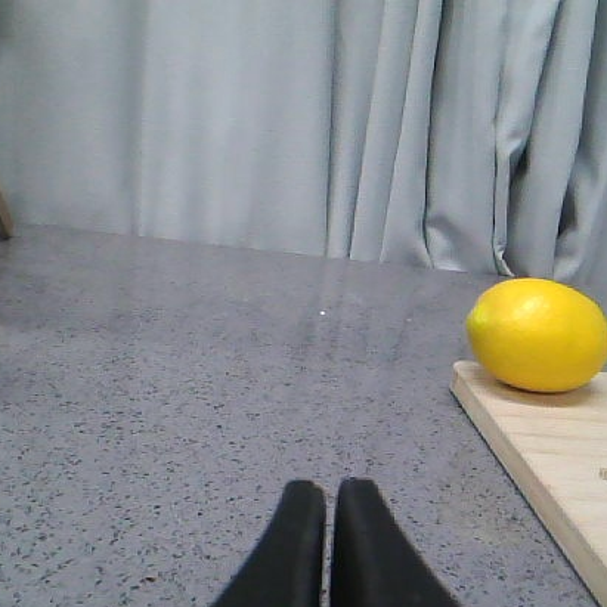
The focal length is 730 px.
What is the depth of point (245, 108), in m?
0.72
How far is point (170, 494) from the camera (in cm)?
30.9
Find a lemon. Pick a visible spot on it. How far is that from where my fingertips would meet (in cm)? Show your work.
Where the fingertips would meet: at (329, 531), depth ≈ 11.6 cm
Lemon: at (539, 333), depth ≈ 38.8 cm
Forward = object depth − fingertip depth = 38.8 − 11.6 = 27.2 cm
Right of the fingertips ≈ 11.1 cm
Down from the fingertips ≈ -2.9 cm
Total distance = √(forward² + right² + down²) = √(27.2² + 11.1² + (-2.9)²) = 29.5 cm
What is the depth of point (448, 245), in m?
0.79
